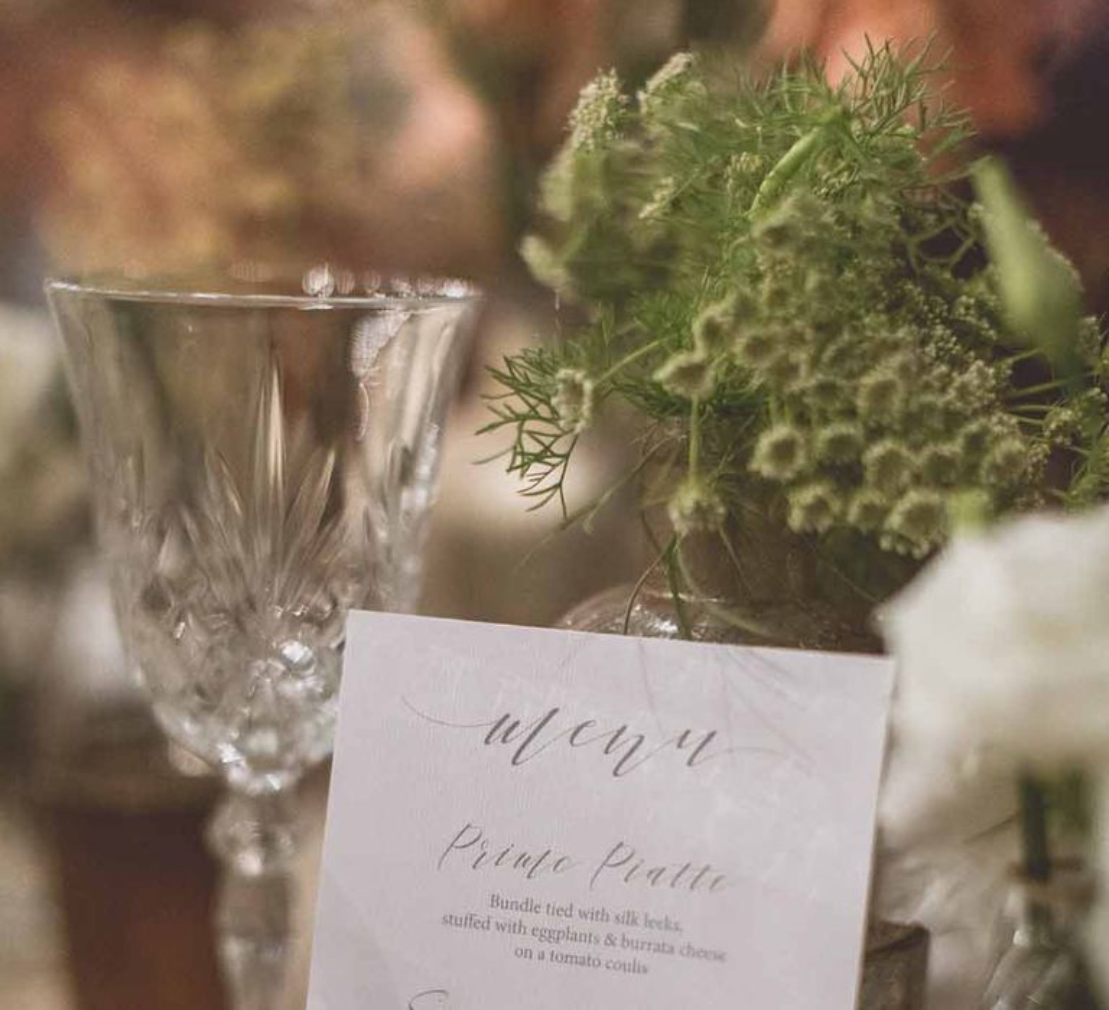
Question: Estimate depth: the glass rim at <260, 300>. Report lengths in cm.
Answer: The glass rim at <260, 300> sits about 46.0 cm away.

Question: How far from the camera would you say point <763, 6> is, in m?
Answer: Estimated at 0.547 m.

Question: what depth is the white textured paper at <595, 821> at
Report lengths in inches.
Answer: About 15.5 in.

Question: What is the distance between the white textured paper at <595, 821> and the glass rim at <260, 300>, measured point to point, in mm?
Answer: Approximately 136 mm.

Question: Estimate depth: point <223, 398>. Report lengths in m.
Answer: Somewhere near 0.470 m.

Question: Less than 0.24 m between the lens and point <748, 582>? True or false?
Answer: false

